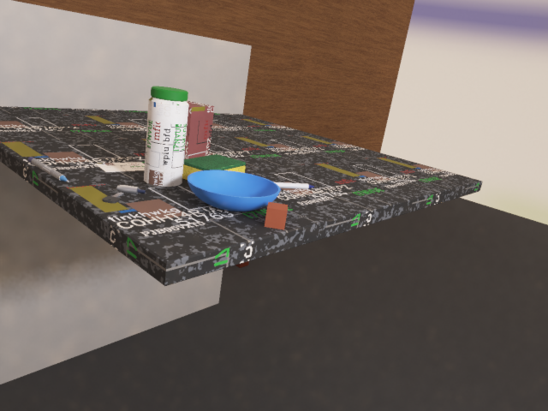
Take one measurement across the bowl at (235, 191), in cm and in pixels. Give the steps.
Real size: about 12.5 cm
Edges: (189, 186), (277, 196)
Size in the image = sqrt((277 - 189)^2 + (196 - 186)^2) = 89 px
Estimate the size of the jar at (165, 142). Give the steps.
Real size: about 15.4 cm
Edges: (163, 188), (169, 88)
Size in the image = sqrt((169 - 163)^2 + (188 - 88)^2) = 100 px
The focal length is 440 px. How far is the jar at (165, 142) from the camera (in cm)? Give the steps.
Distance = focal length * real size / size in the image = 440 * 15.4 / 100 = 67.8 cm
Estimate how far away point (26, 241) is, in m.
1.317
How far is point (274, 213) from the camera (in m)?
0.601
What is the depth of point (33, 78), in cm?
119.2
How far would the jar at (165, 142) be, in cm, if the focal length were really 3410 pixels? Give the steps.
Distance = focal length * real size / size in the image = 3410 * 15.4 / 100 = 525.1 cm
